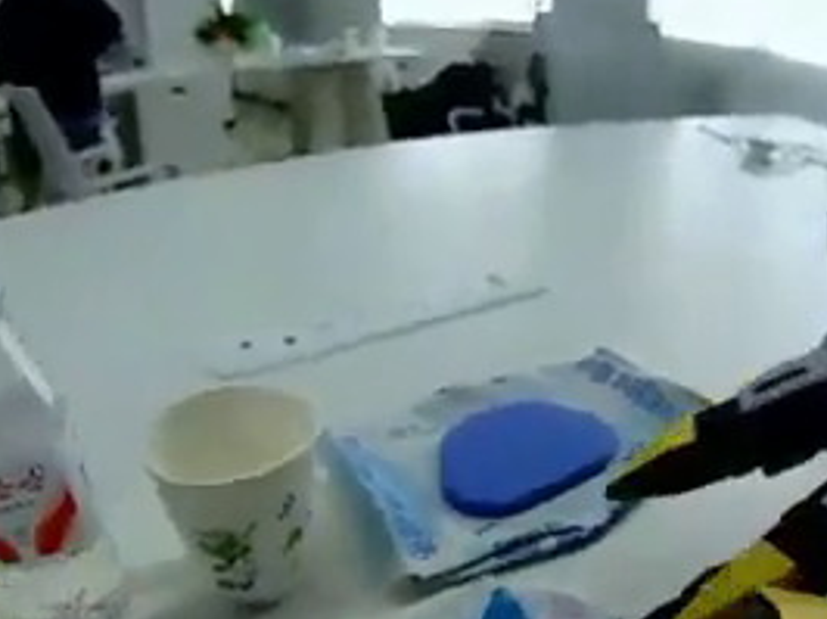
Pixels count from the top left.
To be horizontally centred in the photo, the paper cup would need to move right.
the paper cup is the destination; in depth from the camera, the long white power strip goes closer
In image terms, the vertical direction the long white power strip must move to reach the paper cup is down.
